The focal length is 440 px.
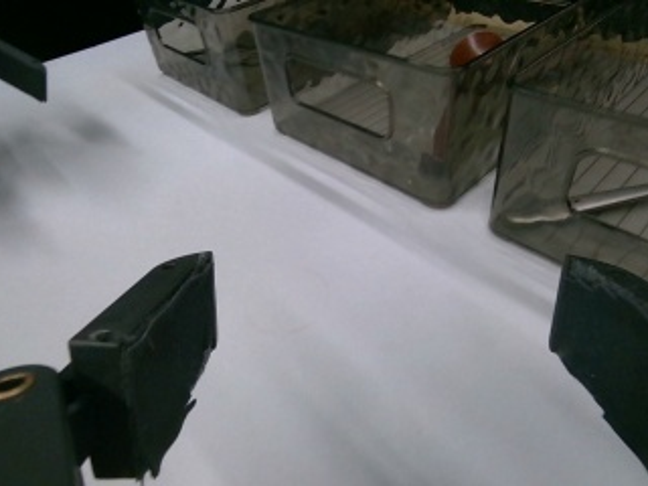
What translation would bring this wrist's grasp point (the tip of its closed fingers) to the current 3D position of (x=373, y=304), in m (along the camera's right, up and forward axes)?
(0.009, -0.020, 0.080)

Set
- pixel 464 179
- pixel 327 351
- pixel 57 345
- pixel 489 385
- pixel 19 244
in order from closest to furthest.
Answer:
pixel 489 385, pixel 327 351, pixel 57 345, pixel 464 179, pixel 19 244

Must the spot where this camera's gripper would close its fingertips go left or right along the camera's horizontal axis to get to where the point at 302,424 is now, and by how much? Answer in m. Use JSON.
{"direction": "left", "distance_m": 0.020}

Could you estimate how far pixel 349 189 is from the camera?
253 millimetres

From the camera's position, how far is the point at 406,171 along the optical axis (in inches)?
9.16

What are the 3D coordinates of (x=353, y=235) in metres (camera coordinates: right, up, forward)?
(0.015, 0.004, 0.225)

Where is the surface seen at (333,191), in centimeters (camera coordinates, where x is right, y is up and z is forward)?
(0.5, 3.0, 25.4)

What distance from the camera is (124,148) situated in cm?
32.7

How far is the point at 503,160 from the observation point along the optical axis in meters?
0.189

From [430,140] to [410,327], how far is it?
0.089 m

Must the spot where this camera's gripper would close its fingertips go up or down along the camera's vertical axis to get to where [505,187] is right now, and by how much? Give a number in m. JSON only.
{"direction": "up", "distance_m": 0.032}

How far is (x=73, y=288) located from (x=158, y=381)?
186 mm

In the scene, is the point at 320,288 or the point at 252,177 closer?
the point at 320,288

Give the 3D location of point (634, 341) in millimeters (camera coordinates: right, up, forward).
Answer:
(52, -16, 71)

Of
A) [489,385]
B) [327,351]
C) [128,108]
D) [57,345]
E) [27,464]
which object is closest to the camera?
[27,464]

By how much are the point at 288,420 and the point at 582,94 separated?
234 millimetres

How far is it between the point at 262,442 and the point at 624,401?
0.119 metres

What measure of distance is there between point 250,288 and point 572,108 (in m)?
0.152

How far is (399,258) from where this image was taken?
0.210 m

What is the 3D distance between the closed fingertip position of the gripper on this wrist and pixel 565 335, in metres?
0.045

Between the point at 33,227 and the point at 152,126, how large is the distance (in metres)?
0.119

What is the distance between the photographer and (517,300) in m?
0.183

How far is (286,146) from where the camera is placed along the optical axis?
0.976 ft

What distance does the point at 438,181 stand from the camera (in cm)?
22.1

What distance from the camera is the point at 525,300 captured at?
0.597ft

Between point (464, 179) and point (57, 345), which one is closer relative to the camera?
point (57, 345)
